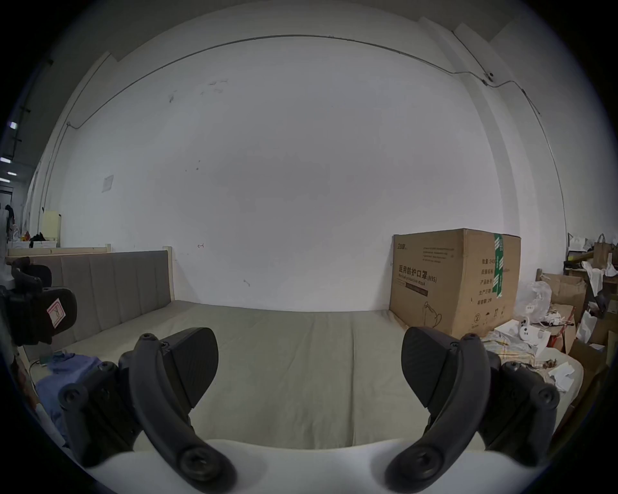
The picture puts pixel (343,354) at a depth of 60.4 centimeters.
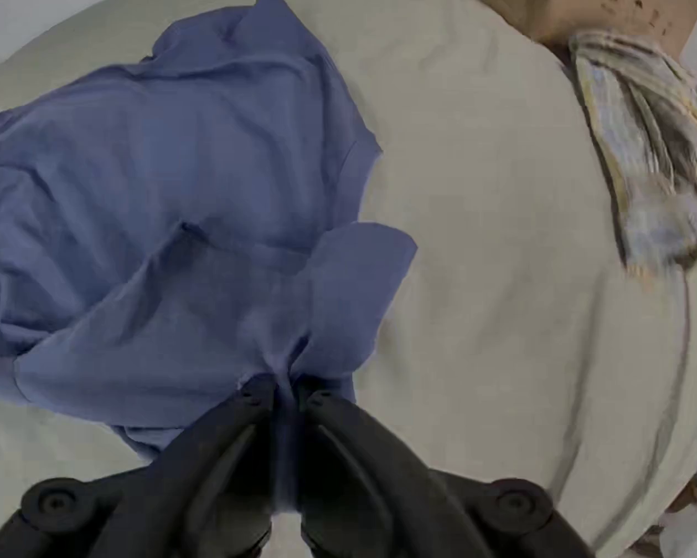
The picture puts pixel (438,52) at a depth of 28.4 centimeters.
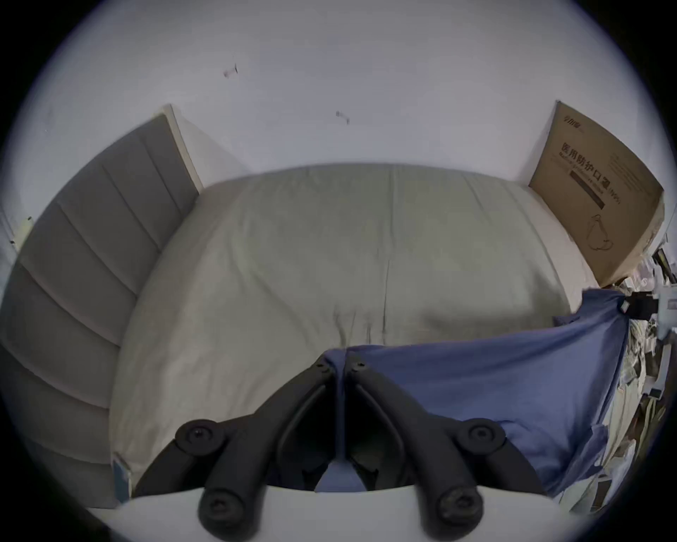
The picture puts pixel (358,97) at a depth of 45.8 centimeters.
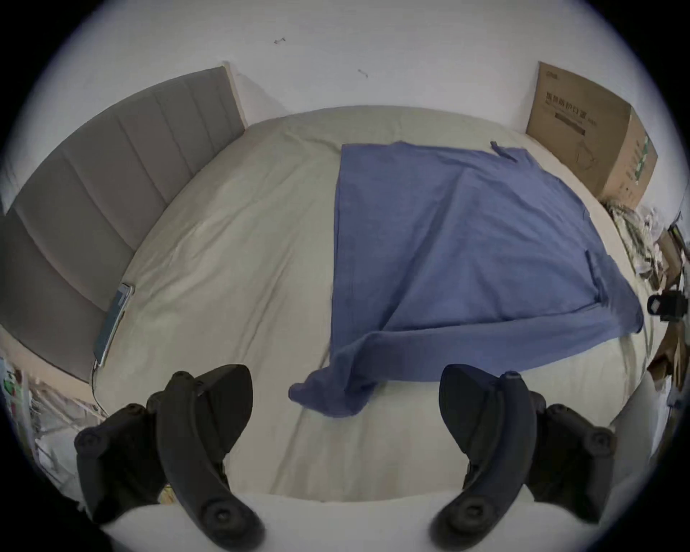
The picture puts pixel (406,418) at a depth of 13.8 centimeters.
